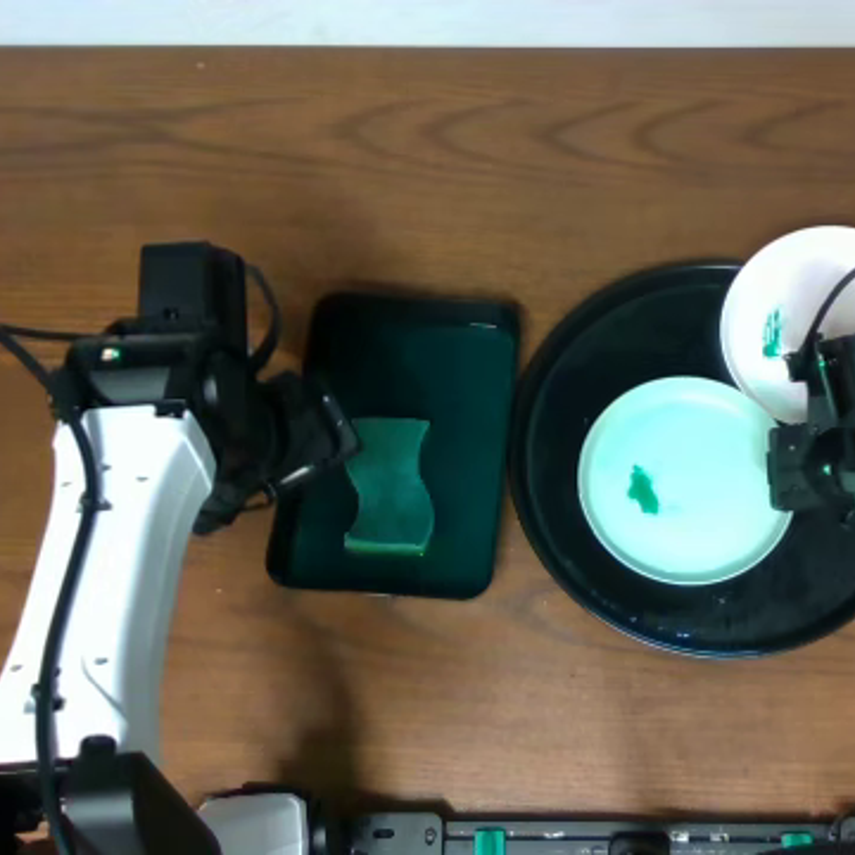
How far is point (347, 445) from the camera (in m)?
0.736
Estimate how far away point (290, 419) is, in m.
0.720
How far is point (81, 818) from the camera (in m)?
0.395
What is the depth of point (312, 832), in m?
0.697
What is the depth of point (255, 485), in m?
0.713
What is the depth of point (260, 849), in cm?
62.1
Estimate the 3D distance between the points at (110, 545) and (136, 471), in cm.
4.1
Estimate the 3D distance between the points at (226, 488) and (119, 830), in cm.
34.0
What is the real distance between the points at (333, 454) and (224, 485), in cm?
7.3
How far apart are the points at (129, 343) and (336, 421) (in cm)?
20.2
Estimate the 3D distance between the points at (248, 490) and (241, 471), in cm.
4.5
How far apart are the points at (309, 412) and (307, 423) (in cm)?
0.8
